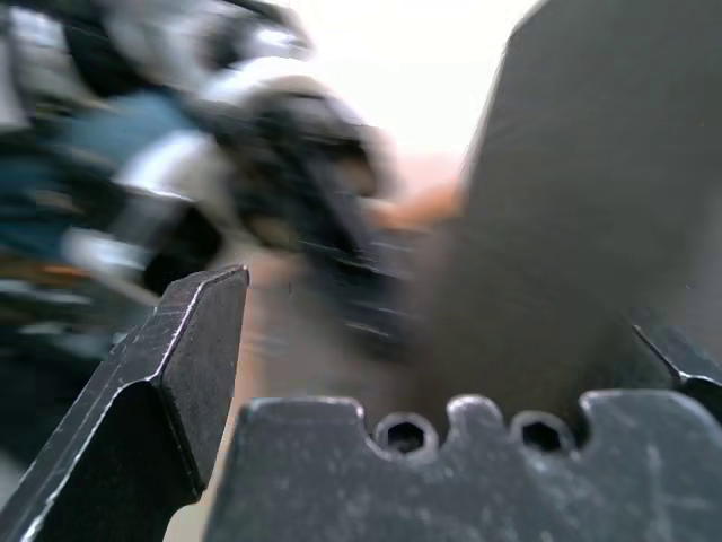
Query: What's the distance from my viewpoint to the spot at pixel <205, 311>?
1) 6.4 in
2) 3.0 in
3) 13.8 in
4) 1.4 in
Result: 2)
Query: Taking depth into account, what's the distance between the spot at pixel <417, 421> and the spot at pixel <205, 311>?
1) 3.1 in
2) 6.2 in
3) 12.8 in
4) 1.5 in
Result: 4)
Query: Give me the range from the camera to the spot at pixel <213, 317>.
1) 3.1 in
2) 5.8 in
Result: 1)
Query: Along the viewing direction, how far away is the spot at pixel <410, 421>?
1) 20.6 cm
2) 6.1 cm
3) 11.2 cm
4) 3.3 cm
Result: 2)
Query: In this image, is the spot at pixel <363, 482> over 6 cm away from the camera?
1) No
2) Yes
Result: 1)
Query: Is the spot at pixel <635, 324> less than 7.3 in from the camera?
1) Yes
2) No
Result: 1)
